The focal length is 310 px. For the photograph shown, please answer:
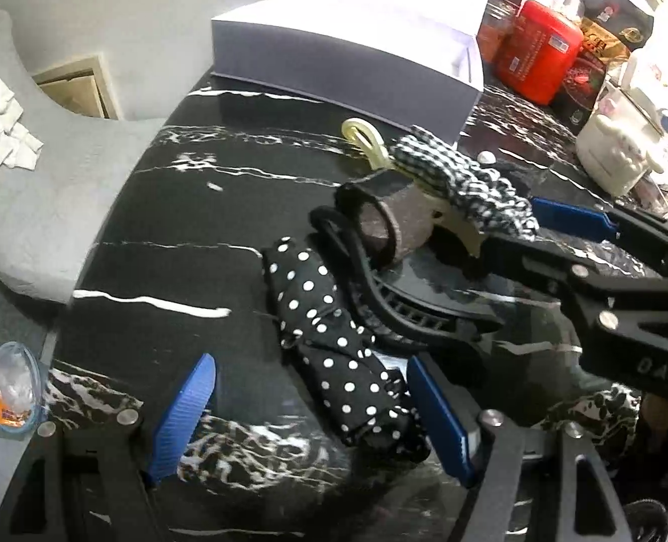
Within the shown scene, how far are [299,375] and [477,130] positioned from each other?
263mm

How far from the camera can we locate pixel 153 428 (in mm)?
64

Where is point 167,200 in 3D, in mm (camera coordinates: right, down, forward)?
(-96, -41, 156)

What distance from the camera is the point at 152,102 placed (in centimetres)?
60.5

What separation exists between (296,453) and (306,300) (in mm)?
63

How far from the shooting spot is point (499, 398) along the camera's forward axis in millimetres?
132

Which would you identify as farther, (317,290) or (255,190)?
(255,190)

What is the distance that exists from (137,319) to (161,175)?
0.310ft

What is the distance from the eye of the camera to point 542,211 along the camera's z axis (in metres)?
0.151

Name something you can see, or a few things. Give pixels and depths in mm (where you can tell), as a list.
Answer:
- black marble table [161,249]: 142 mm
- dark ring-shaped band [387,221]
- black-and-white checked hair clip [468,184]: 140 mm

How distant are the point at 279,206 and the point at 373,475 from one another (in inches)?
5.59

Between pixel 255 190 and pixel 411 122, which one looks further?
pixel 411 122

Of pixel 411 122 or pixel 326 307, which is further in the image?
pixel 411 122

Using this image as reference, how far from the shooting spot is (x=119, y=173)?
0.502 m

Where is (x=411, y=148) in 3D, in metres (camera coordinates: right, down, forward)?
(0.042, -0.065, 0.151)

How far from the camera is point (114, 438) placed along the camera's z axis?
2.16 inches

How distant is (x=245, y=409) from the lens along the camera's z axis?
0.375ft

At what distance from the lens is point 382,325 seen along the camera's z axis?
0.434 ft
